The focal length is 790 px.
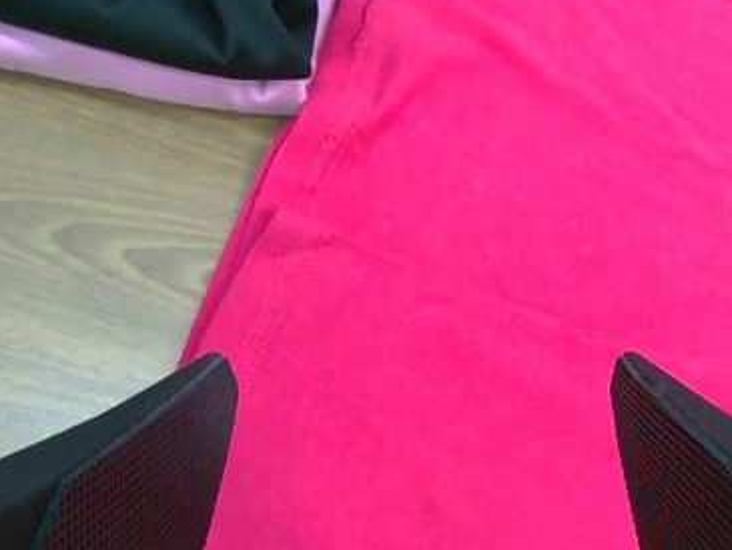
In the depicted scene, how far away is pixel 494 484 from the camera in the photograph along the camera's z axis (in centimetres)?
27.6

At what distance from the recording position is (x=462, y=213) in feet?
1.00

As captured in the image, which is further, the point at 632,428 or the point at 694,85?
the point at 694,85

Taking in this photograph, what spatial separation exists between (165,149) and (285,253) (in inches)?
2.29

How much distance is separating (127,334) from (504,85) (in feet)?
0.58

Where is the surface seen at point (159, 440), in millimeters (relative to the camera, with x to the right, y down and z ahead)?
(-29, 24, 115)

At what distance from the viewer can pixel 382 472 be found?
0.27m

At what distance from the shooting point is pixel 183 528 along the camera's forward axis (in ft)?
0.41

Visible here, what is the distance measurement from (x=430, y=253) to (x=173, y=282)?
0.305ft

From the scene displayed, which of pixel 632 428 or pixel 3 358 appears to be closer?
pixel 632 428

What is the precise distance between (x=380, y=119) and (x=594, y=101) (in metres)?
0.10

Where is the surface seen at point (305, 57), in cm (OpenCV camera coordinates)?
(-2.0, -7.5, 27.3)

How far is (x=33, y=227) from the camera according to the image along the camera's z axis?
277 millimetres

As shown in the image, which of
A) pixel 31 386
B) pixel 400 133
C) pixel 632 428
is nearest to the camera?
pixel 632 428

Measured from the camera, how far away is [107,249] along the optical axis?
279mm

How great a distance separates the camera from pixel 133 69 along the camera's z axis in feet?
0.90

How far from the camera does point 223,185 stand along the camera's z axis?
294 mm

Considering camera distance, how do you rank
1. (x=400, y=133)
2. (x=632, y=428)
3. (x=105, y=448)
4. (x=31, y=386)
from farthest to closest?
(x=400, y=133) > (x=31, y=386) > (x=632, y=428) > (x=105, y=448)

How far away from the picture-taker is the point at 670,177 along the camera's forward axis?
0.33 m

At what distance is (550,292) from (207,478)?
19.6 cm

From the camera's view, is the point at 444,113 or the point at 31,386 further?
the point at 444,113

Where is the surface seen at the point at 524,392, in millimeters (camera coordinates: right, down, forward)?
(59, 44, 288)

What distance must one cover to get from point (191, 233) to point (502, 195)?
120 mm
